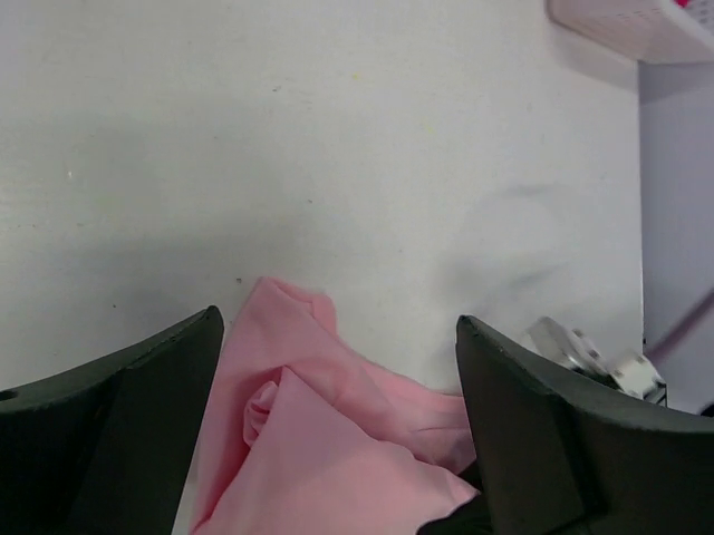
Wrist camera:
* **range to the spot at (x=474, y=366) (inches):** 5.0
* **foreground pick, the light pink t-shirt near (x=325, y=436) vs the spot at (x=691, y=399):** light pink t-shirt near (x=325, y=436)
* **measured distance the spot at (x=549, y=112) to the light pink t-shirt near (x=325, y=436) (inches):** 15.1
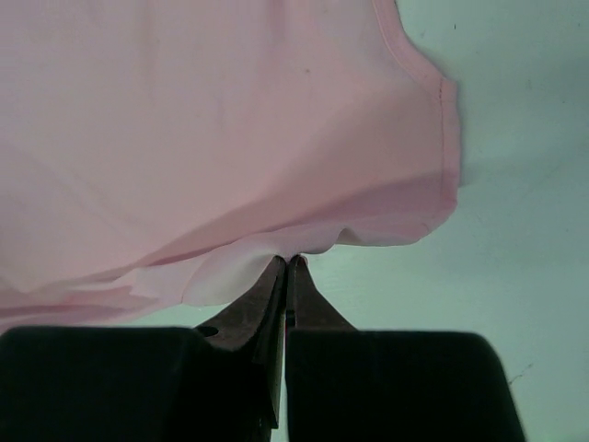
* **range to the pink cloth near (x=203, y=120) (inches):** 11.2
* **foreground pick, the spot at (x=345, y=103) vs the spot at (x=144, y=208):** spot at (x=345, y=103)
* **measured distance the spot at (x=169, y=271) to the pink cloth near (x=203, y=120) (inches):** 5.6
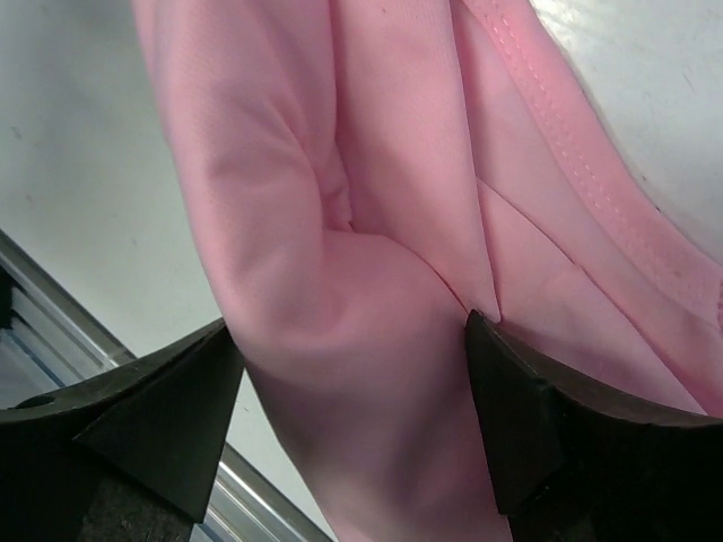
* **range to the spot at (x=486, y=190) (inches):** 5.4
* **measured distance the thick pink roll near (x=395, y=136) to the spot at (x=463, y=223) (inches):** 1.3
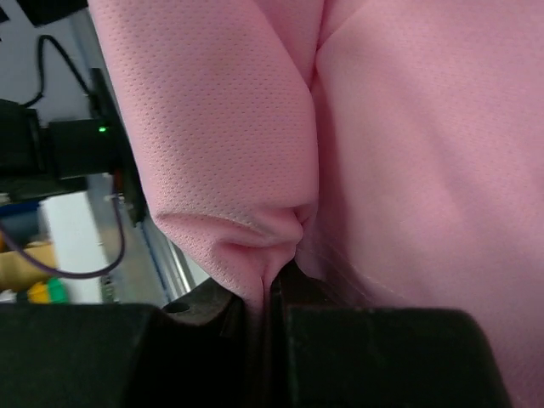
* **range to the pink tee near (x=408, y=170) (inches):** 3.4
* **measured distance the spot at (x=79, y=312) to the pink tee near (x=408, y=170) (inches):** 3.1
